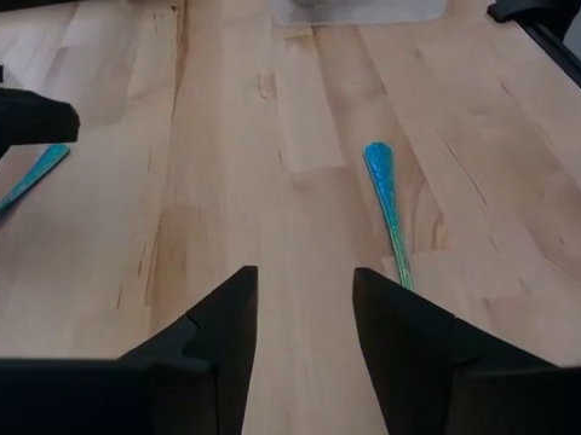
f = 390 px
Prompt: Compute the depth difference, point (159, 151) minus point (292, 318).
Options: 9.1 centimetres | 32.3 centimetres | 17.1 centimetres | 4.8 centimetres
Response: 9.1 centimetres

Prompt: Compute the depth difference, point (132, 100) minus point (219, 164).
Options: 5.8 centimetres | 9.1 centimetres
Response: 5.8 centimetres

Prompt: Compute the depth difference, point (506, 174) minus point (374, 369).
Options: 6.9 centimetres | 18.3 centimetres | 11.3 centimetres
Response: 18.3 centimetres

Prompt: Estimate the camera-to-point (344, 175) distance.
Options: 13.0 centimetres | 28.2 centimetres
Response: 28.2 centimetres

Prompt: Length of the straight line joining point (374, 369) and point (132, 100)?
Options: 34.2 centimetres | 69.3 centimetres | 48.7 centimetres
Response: 34.2 centimetres

